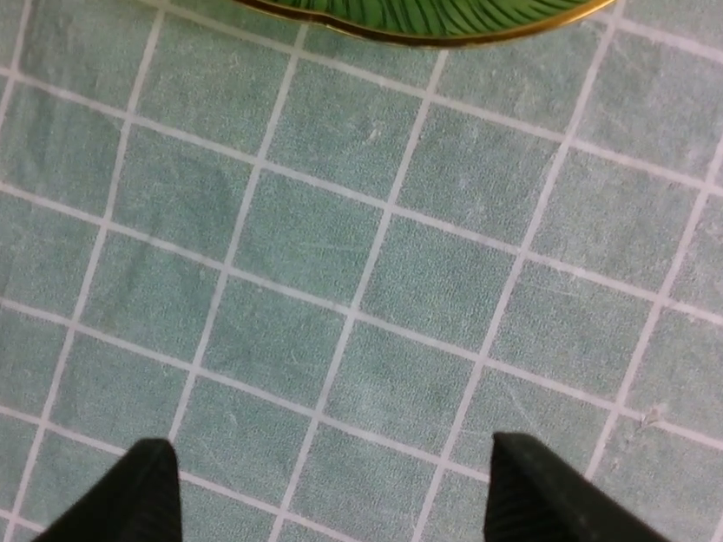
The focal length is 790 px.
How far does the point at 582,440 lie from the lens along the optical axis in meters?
0.28

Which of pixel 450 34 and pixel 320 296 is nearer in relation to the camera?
pixel 450 34

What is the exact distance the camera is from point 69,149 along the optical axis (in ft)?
0.93

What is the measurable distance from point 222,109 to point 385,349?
0.10m

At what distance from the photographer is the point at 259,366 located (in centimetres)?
28.8

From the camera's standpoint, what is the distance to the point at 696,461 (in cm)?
28.5

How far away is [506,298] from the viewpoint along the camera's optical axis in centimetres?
28.4

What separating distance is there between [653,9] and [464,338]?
127mm

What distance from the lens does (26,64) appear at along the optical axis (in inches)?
11.10

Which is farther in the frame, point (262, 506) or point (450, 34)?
point (262, 506)

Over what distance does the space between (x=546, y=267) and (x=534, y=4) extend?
0.09 metres

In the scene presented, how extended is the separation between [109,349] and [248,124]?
0.10 meters

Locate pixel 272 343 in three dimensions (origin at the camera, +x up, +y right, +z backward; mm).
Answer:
(-27, -32, -287)

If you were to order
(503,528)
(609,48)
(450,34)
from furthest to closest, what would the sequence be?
(609,48) → (450,34) → (503,528)

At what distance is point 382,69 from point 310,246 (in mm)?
67

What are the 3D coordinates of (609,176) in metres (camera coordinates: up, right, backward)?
(0.032, 0.085, -0.279)

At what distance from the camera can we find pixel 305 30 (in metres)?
0.28

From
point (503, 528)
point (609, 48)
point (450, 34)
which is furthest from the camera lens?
point (609, 48)

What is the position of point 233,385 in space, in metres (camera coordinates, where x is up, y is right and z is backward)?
(-0.043, -0.047, -0.289)

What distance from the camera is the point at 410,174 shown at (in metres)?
0.28

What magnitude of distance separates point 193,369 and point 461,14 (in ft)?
0.51

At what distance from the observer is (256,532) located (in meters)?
0.29

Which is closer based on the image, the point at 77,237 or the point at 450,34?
the point at 450,34
